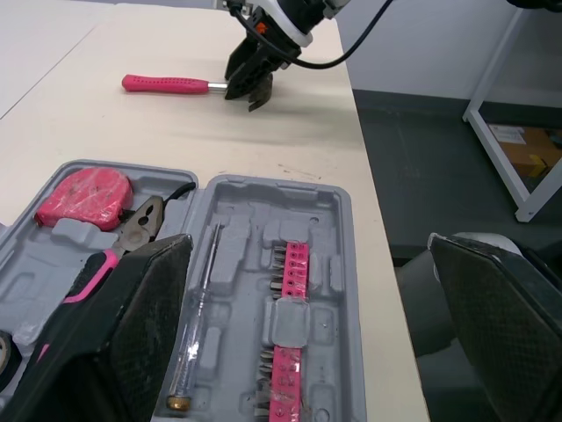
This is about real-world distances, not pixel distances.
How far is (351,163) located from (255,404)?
9.44 inches

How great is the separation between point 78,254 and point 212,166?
0.137 meters

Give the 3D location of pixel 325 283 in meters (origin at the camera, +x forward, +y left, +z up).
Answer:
(0.243, -0.030, -0.051)

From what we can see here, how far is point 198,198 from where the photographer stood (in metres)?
0.277

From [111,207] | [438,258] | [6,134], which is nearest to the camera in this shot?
[438,258]

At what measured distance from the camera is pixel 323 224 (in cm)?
28.1

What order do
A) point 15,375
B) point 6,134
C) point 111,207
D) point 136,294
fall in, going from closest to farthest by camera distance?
1. point 136,294
2. point 15,375
3. point 111,207
4. point 6,134

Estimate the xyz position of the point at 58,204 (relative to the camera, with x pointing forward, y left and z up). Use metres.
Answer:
(0.260, 0.170, 0.005)

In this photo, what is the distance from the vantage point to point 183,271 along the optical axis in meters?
0.094

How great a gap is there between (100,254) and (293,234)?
135 millimetres

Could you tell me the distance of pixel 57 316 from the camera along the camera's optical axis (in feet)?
0.676

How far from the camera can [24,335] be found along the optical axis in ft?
0.654

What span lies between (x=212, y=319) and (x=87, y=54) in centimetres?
43.9

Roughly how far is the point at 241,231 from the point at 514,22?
162.5cm

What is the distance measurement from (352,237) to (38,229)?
236 millimetres

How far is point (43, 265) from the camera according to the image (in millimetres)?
236

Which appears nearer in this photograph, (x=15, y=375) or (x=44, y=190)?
(x=15, y=375)

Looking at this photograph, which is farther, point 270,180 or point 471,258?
point 270,180

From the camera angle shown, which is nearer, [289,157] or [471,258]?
[471,258]

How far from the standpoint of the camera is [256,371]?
199 mm

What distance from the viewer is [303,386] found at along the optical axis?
198 millimetres

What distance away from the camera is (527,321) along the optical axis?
0.206 ft

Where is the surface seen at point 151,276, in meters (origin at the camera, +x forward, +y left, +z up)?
(0.070, 0.027, -0.013)
